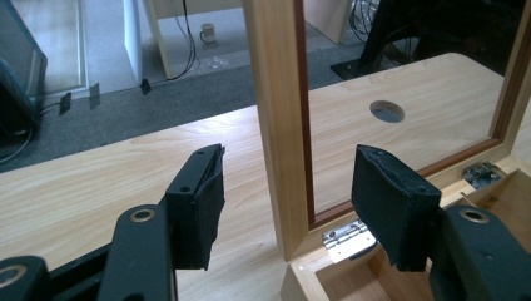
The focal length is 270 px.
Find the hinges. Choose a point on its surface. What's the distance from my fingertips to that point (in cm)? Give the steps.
Where the fingertips would meet: at (288, 168), depth ≈ 11.4 cm
Hinges: at (347, 237), depth ≈ 18.5 cm
Ahead = object depth - fingertip depth = 18.5 - 11.4 = 7.1 cm
Right of the fingertips ≈ 4.6 cm
Down from the fingertips ≈ 5.2 cm
Distance = √(ahead² + right² + down²) = √(7.1² + 4.6² + 5.2²) = 9.9 cm
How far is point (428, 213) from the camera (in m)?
0.071
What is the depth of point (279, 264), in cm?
24.3
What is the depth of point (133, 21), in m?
1.370
